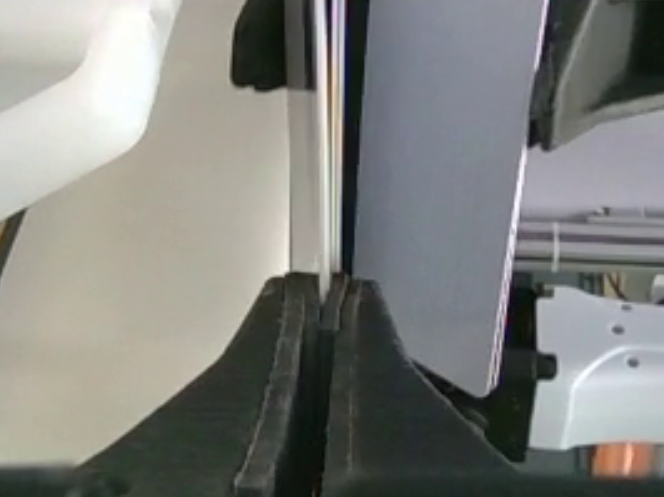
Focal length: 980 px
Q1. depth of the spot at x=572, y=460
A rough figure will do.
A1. Close to 46 centimeters.

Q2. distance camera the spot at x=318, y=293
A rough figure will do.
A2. I'd say 13 centimeters.

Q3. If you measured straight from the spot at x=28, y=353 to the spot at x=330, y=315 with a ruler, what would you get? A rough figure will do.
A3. Around 11 centimeters.

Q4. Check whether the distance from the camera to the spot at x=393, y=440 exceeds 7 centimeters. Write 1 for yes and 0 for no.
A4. 1

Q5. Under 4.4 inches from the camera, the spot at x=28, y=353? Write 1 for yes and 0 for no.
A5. 0

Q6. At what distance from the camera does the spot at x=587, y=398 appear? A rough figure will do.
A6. Roughly 43 centimeters.

